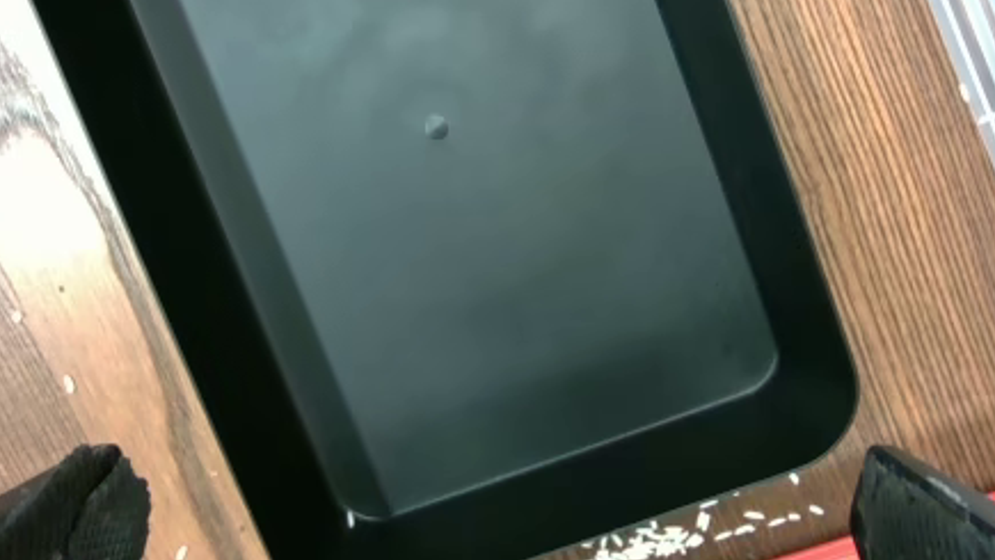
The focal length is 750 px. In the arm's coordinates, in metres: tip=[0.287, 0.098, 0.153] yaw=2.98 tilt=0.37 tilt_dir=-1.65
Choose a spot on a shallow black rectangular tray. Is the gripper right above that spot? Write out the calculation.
Shallow black rectangular tray: pixel (385, 5)
Spot straight below the gripper: (513, 279)
Offset right in the image: about -0.044 m
Offset up in the image: about 0.094 m
Image right, in the arm's axes = (cos(yaw), sin(yaw)) = (cos(2.98), sin(2.98)) = (-0.987, 0.161)
Image up, in the arm's axes = (-sin(yaw), cos(yaw)) = (-0.161, -0.987)
Move = offset right * image right + offset up * image up = -0.044 * (-0.987, 0.161) + 0.094 * (-0.161, -0.987) = (0.028, -0.100) m
Goal = tip + move = (0.287, 0.098) + (0.028, -0.100) = (0.315, -0.002) m
Length of the move = sqrt(0.028^2 + (-0.100)^2) = 0.104 m
Lined up (within 0.02 m)? 0.104 >= 0.02, so no
